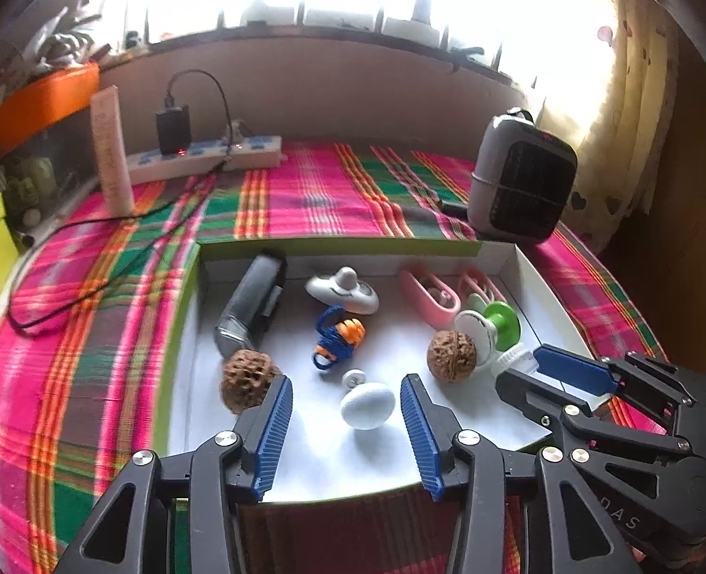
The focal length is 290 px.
Let me know the depth of pixel (372, 463). Roughly is fine.
118 millimeters
Depth of pixel (508, 259) from the viewer? Roughly is fine.
223 millimeters
Distance to pixel (338, 213) exceeds distance to pixel (184, 350) by how much? Roughly is fine.
144 millimeters
At what distance from the camera does pixel (527, 325) appear? Roughly is fine.
197 millimeters
Which lies at the greater depth: pixel (527, 246) or pixel (448, 377)?
Pixel (527, 246)
Could you work out the distance between pixel (527, 246) and pixel (508, 259)? Roughly is fine.
104 millimeters
